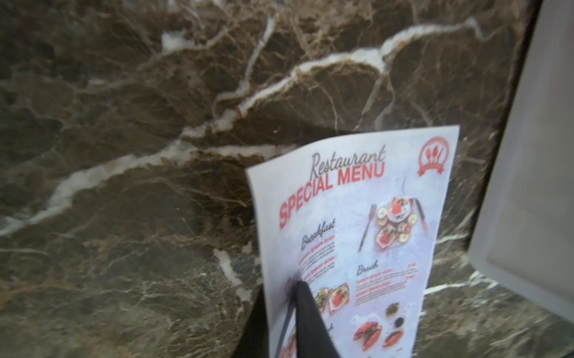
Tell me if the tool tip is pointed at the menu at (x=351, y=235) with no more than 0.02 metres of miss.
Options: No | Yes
No
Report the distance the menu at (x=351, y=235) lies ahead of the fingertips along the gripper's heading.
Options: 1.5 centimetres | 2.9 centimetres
2.9 centimetres
